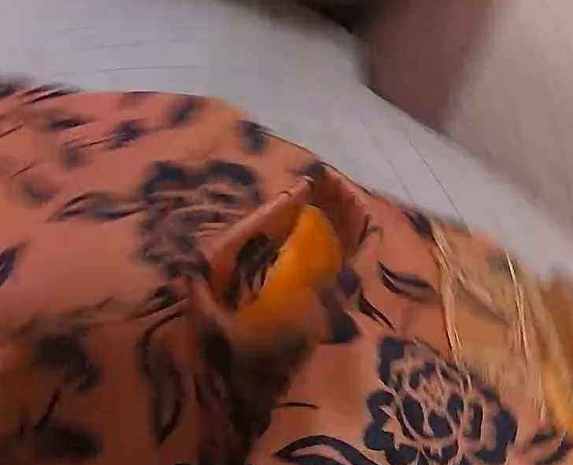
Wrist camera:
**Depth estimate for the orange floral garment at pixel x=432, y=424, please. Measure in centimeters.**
12.5 centimeters

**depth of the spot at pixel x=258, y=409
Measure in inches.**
4.3 inches

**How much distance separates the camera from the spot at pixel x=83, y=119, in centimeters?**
16.5 centimeters

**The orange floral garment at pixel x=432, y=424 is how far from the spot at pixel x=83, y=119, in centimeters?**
15.4 centimeters

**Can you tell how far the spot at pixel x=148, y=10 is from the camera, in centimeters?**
24.5 centimeters

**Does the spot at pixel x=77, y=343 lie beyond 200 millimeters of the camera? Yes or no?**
no

